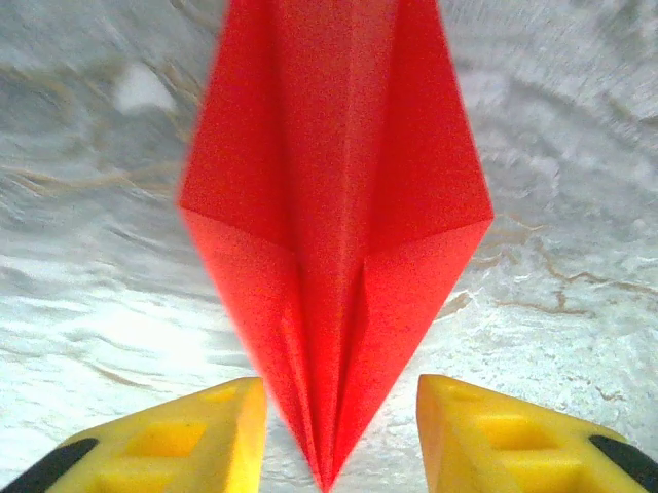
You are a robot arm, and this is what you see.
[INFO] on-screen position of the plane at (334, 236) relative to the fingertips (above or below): Above.
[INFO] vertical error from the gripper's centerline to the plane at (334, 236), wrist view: Up by 0.018 m.
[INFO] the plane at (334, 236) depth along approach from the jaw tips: 0.051 m.
